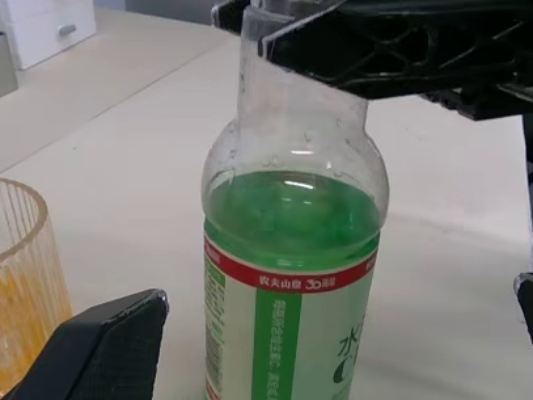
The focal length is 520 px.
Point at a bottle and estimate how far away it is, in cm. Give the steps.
Pixel: (296, 179)
Edges: (206, 216), (376, 249)
Size in the image = √((376 − 206)² + (249 − 216)²) = 173 px
Physical size ≈ 5.6 cm
Depth = focal length × physical size ÷ size in the image = 520 × 5.6 ÷ 173 = 16.8 cm
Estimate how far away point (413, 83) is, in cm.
12.6
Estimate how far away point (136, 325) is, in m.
0.08
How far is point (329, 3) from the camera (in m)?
0.12
